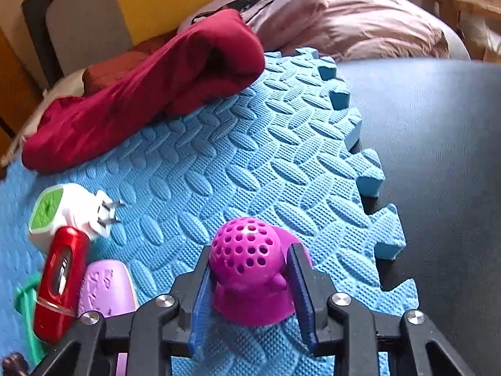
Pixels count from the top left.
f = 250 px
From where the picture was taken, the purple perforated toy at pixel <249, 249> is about 10.0 centimetres away.
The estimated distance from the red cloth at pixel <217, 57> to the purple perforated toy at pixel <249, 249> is 14.8 centimetres.
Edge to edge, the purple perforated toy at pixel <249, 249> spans 3.1 centimetres.
